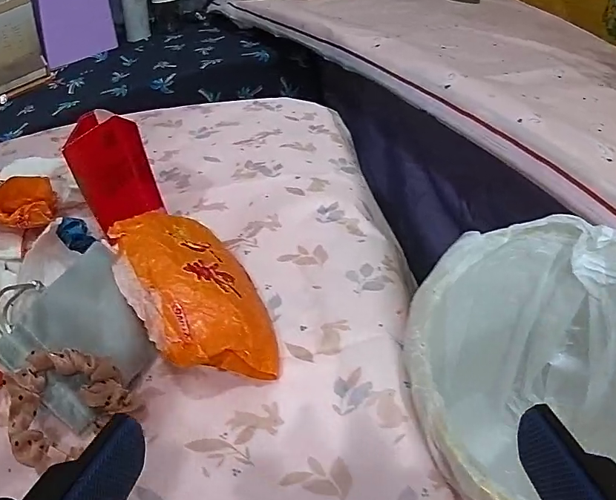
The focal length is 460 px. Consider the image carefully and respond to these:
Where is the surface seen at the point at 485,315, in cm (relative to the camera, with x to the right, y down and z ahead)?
(14.6, 5.3, 35.6)

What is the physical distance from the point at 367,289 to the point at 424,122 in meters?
0.503

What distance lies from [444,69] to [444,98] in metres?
0.053

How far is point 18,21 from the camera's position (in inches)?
29.96

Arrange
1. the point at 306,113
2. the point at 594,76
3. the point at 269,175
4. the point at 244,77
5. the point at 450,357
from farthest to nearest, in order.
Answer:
the point at 244,77 > the point at 594,76 > the point at 306,113 > the point at 269,175 > the point at 450,357

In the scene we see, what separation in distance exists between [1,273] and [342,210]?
0.257m

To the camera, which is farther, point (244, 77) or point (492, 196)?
point (244, 77)

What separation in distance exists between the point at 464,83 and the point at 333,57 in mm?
229

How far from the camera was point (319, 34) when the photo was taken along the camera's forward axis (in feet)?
2.152

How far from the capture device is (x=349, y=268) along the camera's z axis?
306mm

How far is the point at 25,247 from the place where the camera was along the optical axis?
26.7 cm

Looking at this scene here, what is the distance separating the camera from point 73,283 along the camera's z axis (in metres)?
0.247

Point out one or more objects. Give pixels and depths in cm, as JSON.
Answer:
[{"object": "bin", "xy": [585, 359], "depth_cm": 34.9}]

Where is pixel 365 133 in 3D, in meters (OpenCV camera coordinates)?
(0.109, -0.225, 0.854)

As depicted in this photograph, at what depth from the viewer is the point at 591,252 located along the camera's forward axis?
0.995ft

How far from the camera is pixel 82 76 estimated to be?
0.765 metres

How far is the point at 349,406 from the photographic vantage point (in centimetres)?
22.9

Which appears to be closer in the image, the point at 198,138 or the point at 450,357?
the point at 450,357
